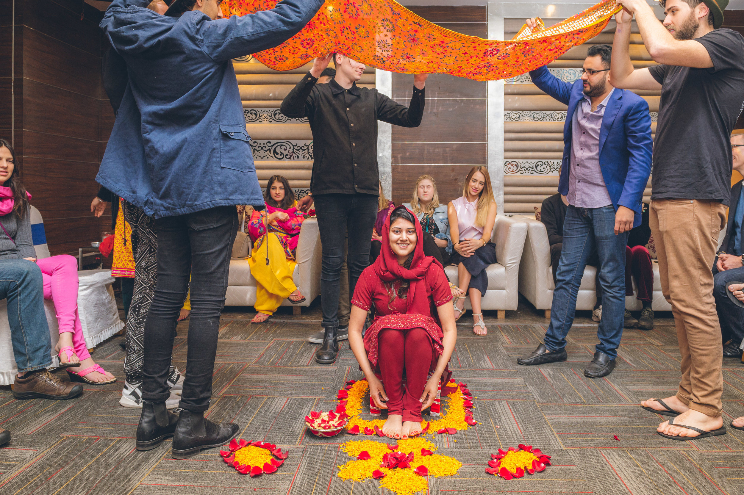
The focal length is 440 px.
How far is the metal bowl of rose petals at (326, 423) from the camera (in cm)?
164.2
